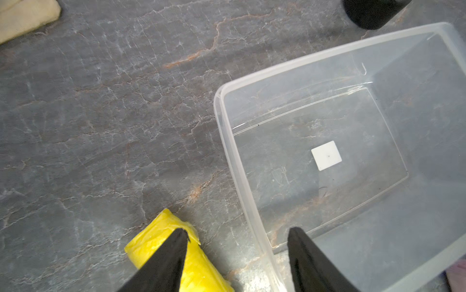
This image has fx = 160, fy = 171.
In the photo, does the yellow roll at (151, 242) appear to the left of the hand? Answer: yes
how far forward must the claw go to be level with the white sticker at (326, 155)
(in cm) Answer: Looking down the gripper's axis, the fingertips are behind the white sticker at (326, 155) by 14.3 cm.
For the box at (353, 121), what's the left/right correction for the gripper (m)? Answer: The lateral move that lines the hand up with the box at (353, 121) is 0.186 m to the right.
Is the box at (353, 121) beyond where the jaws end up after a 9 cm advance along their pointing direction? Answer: yes
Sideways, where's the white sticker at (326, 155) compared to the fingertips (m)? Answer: Seen from the wrist camera, the white sticker at (326, 155) is offset from the fingertips by 0.135 m to the right.
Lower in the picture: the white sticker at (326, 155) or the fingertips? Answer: In the picture, the fingertips appear lower than the white sticker at (326, 155).
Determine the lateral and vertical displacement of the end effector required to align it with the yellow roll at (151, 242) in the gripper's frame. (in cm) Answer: The in-plane displacement from the gripper axis to the yellow roll at (151, 242) amounts to 7.5 cm to the left and 5.3 cm down.
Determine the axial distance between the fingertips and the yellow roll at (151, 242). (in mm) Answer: Measured along the approach axis, the fingertips are short of the yellow roll at (151, 242) by 32 mm.
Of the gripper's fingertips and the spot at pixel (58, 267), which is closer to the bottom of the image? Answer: The spot at pixel (58, 267) is closer to the bottom edge than the gripper's fingertips.
